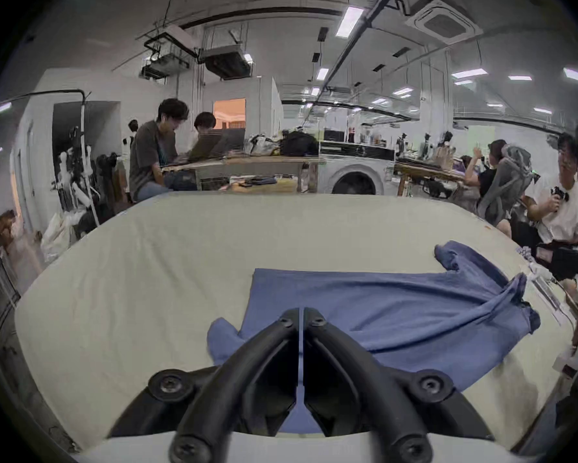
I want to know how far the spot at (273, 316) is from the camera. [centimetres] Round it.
27 centimetres

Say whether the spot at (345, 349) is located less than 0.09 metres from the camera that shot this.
yes

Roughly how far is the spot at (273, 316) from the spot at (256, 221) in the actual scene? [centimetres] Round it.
38 centimetres

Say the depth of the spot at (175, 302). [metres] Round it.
0.28 metres

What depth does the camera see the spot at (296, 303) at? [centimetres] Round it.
29 centimetres

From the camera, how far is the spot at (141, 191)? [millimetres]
1104 millimetres

